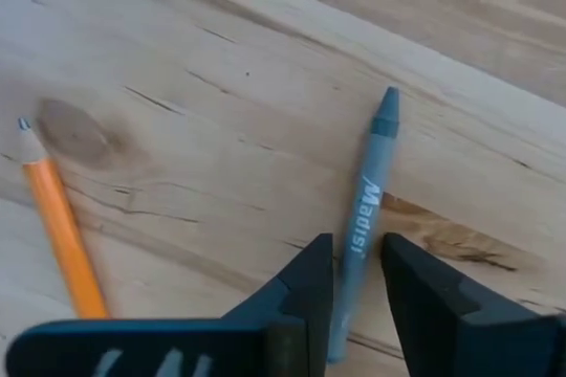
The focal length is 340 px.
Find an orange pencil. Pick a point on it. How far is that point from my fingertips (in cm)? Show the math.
Where the fingertips would meet: pixel (364, 247), depth ≈ 10.9 cm
Orange pencil: pixel (61, 230), depth ≈ 11.0 cm
Forward = object depth − fingertip depth = 11.0 − 10.9 = 0.1 cm
Right of the fingertips ≈ -9.9 cm
Down from the fingertips ≈ -0.5 cm
Total distance = √(forward² + right² + down²) = √(0.1² + (-9.9)² + (-0.5)²) = 9.9 cm
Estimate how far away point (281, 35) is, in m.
0.099
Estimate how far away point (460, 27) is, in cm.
9.7
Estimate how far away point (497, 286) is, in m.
0.110
